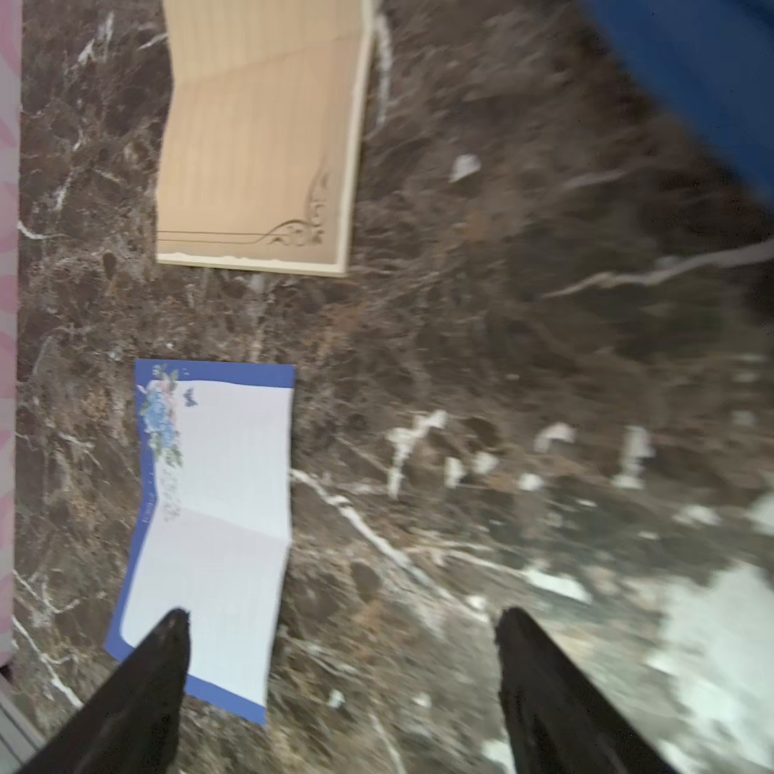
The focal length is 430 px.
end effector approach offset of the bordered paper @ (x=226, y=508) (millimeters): 128
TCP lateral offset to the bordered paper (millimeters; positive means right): -68
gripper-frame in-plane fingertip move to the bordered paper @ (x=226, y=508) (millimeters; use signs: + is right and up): (-68, -78)
